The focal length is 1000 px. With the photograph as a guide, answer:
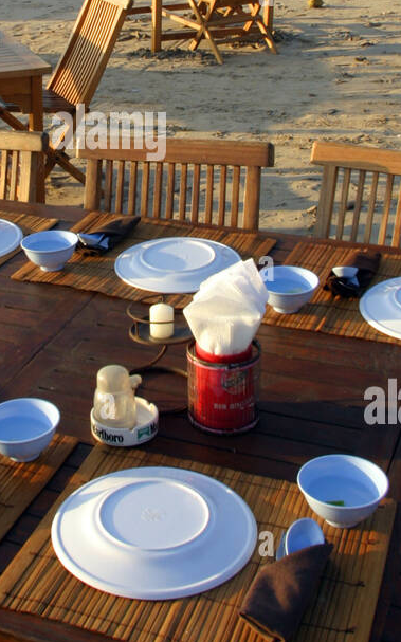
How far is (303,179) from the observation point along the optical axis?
18.8 ft

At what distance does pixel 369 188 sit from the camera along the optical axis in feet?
18.6

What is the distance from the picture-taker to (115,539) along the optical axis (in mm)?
1654

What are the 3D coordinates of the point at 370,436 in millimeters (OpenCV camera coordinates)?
(321, 214, 1989)

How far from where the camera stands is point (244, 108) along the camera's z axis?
690cm

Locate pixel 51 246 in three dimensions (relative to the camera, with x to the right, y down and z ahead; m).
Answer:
(-0.40, -0.20, 2.64)

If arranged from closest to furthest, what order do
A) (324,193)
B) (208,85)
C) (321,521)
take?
1. (321,521)
2. (324,193)
3. (208,85)

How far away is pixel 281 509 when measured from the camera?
1.77 meters

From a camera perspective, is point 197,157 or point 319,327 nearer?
point 319,327

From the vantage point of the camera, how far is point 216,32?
8.02m

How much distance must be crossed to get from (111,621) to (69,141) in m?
4.04

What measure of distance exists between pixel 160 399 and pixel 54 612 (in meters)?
0.63

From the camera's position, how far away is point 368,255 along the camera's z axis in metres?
2.67

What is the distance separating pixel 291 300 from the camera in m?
2.38

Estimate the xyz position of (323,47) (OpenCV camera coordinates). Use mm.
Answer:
(1056, -2335, 8421)

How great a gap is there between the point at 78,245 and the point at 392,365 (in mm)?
946

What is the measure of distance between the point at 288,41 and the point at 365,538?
24.3ft

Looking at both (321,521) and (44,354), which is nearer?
(321,521)

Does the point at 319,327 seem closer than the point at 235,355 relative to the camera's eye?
No

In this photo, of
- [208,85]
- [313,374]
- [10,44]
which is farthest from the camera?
[208,85]

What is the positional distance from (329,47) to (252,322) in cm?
705

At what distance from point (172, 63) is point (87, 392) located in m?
6.25

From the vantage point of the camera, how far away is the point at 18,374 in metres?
2.15
